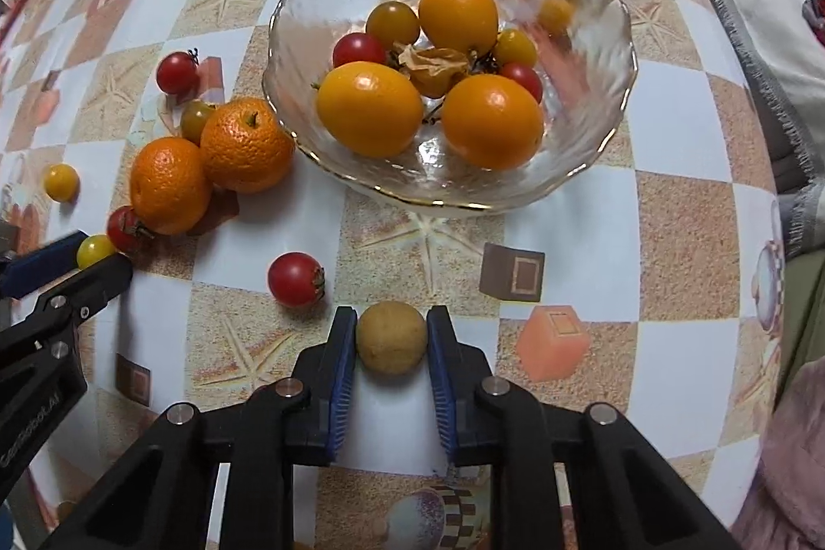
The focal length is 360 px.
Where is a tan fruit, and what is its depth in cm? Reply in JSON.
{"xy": [391, 338], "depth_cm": 10.8}
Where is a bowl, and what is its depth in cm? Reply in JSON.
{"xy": [304, 20], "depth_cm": 11.7}
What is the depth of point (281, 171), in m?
0.127
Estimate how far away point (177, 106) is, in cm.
15.4
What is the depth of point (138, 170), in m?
0.113
